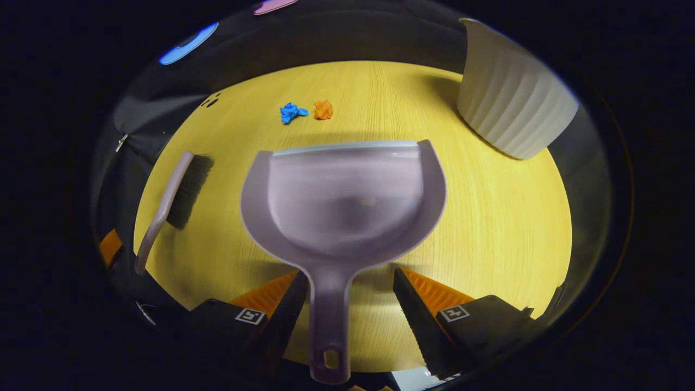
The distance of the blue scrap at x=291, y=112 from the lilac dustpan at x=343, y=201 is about 0.179 m.
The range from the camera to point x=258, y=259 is 0.166 m.
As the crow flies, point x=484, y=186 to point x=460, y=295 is 0.162 m.
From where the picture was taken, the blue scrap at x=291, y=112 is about 0.223 m away.
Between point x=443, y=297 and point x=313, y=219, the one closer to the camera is point x=443, y=297.
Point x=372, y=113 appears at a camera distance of 0.229 m.
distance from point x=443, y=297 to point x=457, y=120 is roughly 0.281 m
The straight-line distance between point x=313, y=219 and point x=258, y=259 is 0.085 m.
